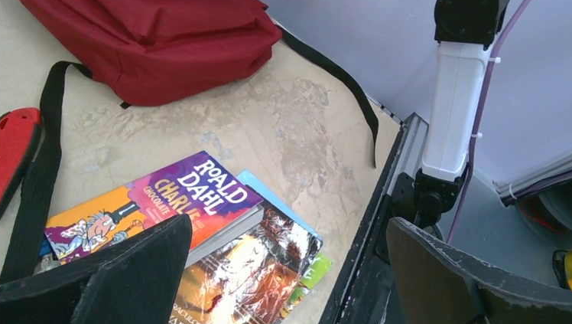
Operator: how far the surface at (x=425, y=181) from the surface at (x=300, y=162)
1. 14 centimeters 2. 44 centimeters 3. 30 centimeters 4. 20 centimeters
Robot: 4
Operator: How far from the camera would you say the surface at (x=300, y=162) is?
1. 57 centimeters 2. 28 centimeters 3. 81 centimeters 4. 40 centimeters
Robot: 1
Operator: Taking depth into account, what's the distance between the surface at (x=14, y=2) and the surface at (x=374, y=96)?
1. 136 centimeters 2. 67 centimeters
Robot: 2
